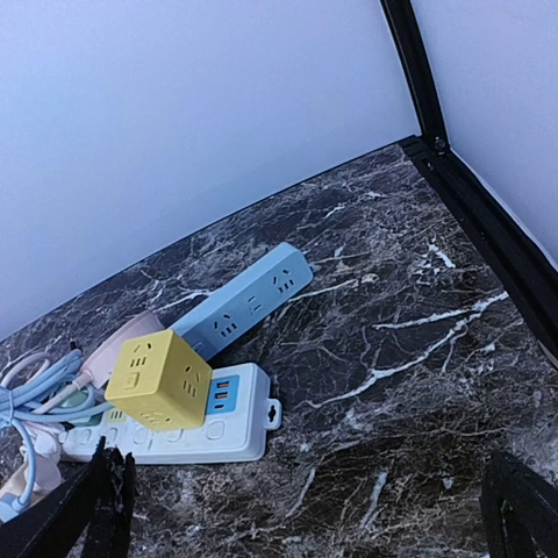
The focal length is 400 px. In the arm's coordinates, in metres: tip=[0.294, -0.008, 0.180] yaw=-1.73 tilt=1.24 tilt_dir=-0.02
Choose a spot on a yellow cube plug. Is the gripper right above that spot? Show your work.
Yellow cube plug: at (155, 379)
Going straight down, the gripper lands at: (418, 539)
Gap right in the image ≈ -0.160 m
Gap up in the image ≈ 0.105 m
Image right, in the arm's axes = (cos(yaw), sin(yaw)) = (cos(-1.73), sin(-1.73)) = (-0.159, -0.987)
Image up, in the arm's axes = (-sin(yaw), cos(yaw)) = (0.987, -0.159)
Move = gap right × image right + gap up × image up = -0.160 × (-0.159, -0.987) + 0.105 × (0.987, -0.159) = (0.129, 0.141) m
New position = tip + move = (0.294, -0.008) + (0.129, 0.141) = (0.423, 0.133) m
Distance to move = √(0.129² + 0.141²) = 0.191 m
Lined up (within 0.02 m)? 0.191 ≥ 0.02, so no
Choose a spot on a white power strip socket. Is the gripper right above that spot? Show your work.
White power strip socket: at (230, 434)
Going straight down, the gripper lands at: (418, 539)
Gap right in the image ≈ -0.128 m
Gap up in the image ≈ 0.084 m
Image right, in the arm's axes = (cos(yaw), sin(yaw)) = (cos(-1.73), sin(-1.73)) = (-0.159, -0.987)
Image up, in the arm's axes = (-sin(yaw), cos(yaw)) = (0.987, -0.159)
Move = gap right × image right + gap up × image up = -0.128 × (-0.159, -0.987) + 0.084 × (0.987, -0.159) = (0.103, 0.113) m
New position = tip + move = (0.294, -0.008) + (0.103, 0.113) = (0.397, 0.105) m
Distance to move = √(0.103² + 0.113²) = 0.153 m
Lined up (within 0.02 m)? 0.153 ≥ 0.02, so no
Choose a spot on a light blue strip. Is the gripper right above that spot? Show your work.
Light blue strip: at (247, 300)
Going straight down, the gripper lands at: (418, 539)
Gap right in the image ≈ -0.127 m
Gap up in the image ≈ 0.215 m
Image right, in the arm's axes = (cos(yaw), sin(yaw)) = (cos(-1.73), sin(-1.73)) = (-0.159, -0.987)
Image up, in the arm's axes = (-sin(yaw), cos(yaw)) = (0.987, -0.159)
Move = gap right × image right + gap up × image up = -0.127 × (-0.159, -0.987) + 0.215 × (0.987, -0.159) = (0.232, 0.091) m
New position = tip + move = (0.294, -0.008) + (0.232, 0.091) = (0.526, 0.083) m
Distance to move = √(0.232² + 0.091²) = 0.249 m
Lined up (within 0.02 m)? 0.249 ≥ 0.02, so no
